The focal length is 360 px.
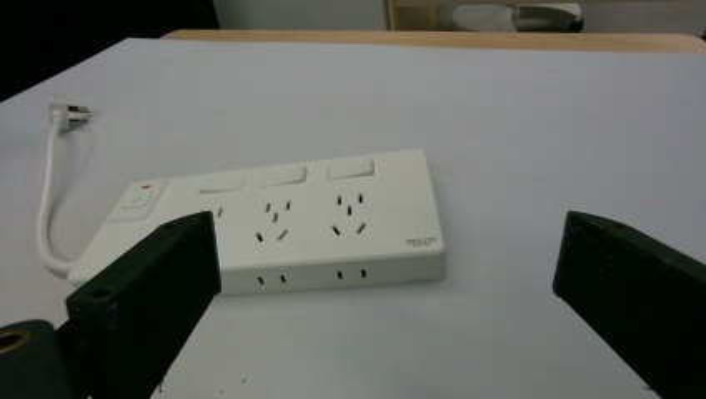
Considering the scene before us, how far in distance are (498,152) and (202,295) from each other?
9.05 inches

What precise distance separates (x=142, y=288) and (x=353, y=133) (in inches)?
9.91

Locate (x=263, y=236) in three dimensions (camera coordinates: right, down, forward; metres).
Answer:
(-0.049, 0.020, 0.202)

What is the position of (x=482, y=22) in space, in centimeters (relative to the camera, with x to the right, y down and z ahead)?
(59.8, -81.8, 164.6)

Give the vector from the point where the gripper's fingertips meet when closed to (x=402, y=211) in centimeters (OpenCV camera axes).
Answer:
(1.9, -0.2, 8.6)

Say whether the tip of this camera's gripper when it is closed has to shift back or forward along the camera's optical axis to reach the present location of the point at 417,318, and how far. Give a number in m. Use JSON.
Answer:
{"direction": "forward", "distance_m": 0.066}

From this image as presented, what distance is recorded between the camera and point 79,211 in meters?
0.288

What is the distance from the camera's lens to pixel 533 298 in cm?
17.6

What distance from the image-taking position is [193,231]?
0.275ft

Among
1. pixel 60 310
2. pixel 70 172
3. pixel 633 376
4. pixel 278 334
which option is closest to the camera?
pixel 633 376

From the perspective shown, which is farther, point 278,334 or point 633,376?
point 278,334

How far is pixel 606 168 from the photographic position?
230 mm

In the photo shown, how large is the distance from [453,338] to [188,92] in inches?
15.59

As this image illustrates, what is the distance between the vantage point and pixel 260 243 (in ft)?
0.653

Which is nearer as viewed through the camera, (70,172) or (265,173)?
(265,173)

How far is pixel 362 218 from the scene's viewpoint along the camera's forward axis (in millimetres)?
199

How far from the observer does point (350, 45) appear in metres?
0.442

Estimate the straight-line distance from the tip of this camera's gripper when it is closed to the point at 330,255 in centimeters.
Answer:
7.8

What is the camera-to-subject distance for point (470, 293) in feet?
0.603

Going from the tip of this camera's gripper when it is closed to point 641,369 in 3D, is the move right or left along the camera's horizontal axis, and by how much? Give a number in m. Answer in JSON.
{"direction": "right", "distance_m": 0.049}

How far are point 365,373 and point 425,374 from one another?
27 mm

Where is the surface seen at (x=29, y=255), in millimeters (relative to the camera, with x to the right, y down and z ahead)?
(-234, 40, 261)

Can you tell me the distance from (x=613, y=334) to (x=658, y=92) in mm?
297

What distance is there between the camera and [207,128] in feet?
1.150

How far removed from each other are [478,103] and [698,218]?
166 millimetres

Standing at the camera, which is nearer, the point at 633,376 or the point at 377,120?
the point at 633,376

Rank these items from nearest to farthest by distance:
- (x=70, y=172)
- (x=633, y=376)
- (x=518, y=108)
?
(x=633, y=376), (x=518, y=108), (x=70, y=172)
